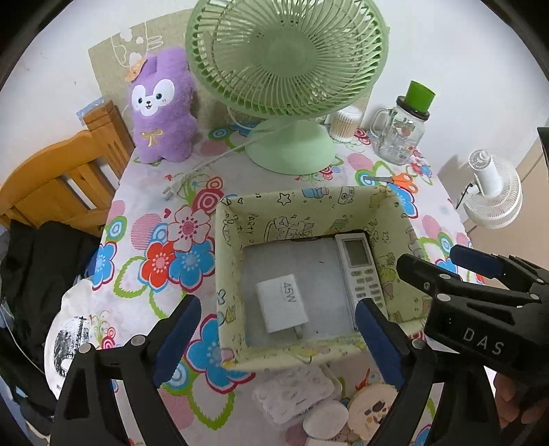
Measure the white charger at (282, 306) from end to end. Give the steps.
Actual size ≈ 5.5 cm
Edges: (275, 278), (288, 328)
Apparent size = √((288 - 275)² + (328 - 278)²) = 52 px
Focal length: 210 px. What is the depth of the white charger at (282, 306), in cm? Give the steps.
Depth = focal length · actual size / apparent size = 210 · 5.5 / 52 = 22.2 cm
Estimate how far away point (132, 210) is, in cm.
30.1
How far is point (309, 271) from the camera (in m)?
0.262
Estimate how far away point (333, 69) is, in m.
0.154
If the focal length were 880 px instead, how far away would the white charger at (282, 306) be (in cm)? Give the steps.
Depth = focal length · actual size / apparent size = 880 · 5.5 / 52 = 93.1 cm
